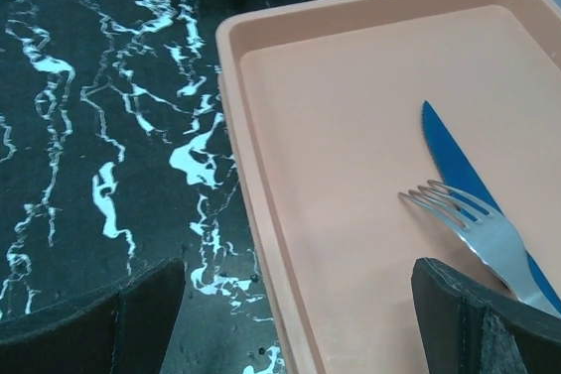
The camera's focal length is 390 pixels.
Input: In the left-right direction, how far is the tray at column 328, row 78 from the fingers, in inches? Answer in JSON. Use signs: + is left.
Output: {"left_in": -0.7}
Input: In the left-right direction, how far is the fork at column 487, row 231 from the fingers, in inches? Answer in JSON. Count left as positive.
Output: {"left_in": -3.2}
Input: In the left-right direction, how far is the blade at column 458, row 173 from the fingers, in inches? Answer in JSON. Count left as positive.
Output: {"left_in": -3.2}
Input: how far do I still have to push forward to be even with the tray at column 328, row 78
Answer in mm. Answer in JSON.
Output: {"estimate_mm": 142}
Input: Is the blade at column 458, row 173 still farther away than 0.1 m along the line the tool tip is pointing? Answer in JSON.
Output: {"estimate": false}
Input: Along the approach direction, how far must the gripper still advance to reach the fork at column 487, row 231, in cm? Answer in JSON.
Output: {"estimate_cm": 2.1}
